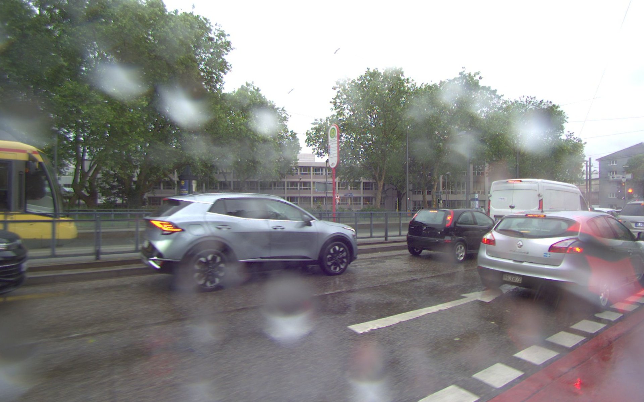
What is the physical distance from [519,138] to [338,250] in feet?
204

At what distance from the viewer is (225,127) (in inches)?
1280

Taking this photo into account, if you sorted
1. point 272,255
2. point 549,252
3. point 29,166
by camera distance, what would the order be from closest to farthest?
point 549,252 → point 272,255 → point 29,166

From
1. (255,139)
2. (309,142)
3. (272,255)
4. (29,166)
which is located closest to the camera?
(272,255)

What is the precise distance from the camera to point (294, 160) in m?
59.3

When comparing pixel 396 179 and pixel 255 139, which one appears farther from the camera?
pixel 396 179

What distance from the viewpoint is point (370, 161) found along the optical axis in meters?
46.3

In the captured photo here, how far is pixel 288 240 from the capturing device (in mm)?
6487

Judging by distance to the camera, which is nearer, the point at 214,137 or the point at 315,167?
the point at 214,137

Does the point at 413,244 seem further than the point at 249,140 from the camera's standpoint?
No

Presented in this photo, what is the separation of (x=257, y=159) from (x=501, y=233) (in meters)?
30.7

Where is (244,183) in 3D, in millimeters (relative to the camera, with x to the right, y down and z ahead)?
(-16724, -4024, 68632)

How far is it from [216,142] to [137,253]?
27833 millimetres

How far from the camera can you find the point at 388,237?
11.8 metres

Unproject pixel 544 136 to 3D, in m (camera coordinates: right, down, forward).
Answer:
(39.83, -11.72, 59.73)

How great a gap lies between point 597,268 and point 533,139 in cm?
6224

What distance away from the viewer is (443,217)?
899cm

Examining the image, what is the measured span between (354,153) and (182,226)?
131 ft

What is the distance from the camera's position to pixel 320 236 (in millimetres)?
6828

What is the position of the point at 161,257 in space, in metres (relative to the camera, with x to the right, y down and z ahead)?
(-2.57, 0.82, 5.22)

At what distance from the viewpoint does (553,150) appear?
2168 inches

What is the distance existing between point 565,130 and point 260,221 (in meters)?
68.9

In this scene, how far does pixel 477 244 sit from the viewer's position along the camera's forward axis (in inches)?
217
